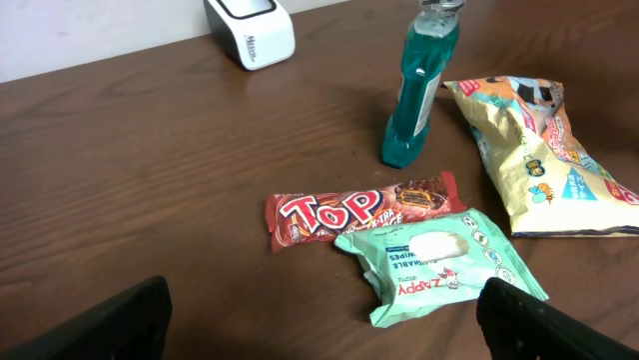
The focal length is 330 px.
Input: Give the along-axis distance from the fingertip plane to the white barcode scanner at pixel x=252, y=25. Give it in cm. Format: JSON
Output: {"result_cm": 39.2}
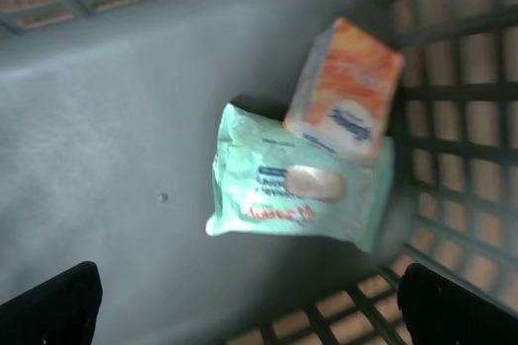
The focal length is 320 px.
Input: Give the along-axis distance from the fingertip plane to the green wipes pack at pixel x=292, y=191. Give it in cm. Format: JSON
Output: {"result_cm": 10.6}
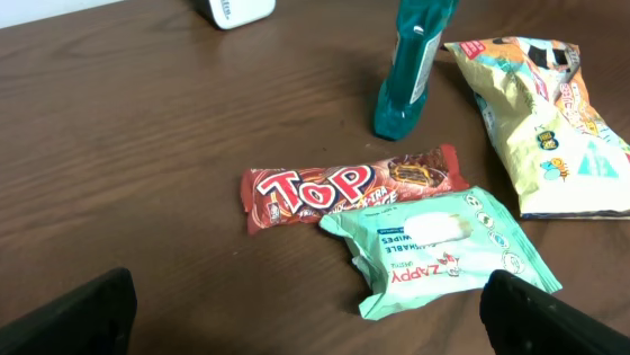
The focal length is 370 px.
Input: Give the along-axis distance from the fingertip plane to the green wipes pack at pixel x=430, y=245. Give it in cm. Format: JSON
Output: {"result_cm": 10.2}
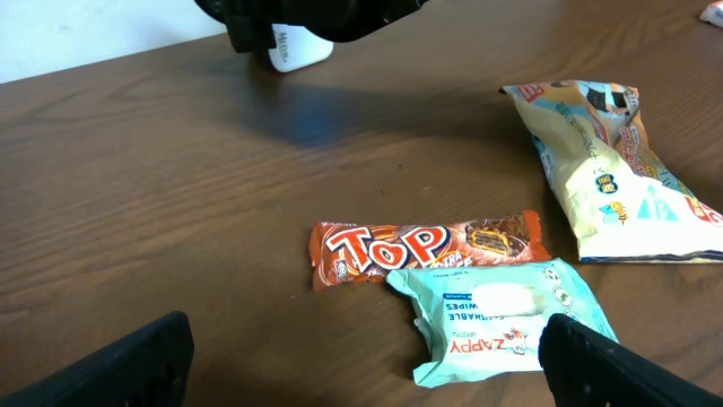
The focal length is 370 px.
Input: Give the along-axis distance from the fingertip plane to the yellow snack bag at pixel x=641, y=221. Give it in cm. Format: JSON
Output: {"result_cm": 14.3}
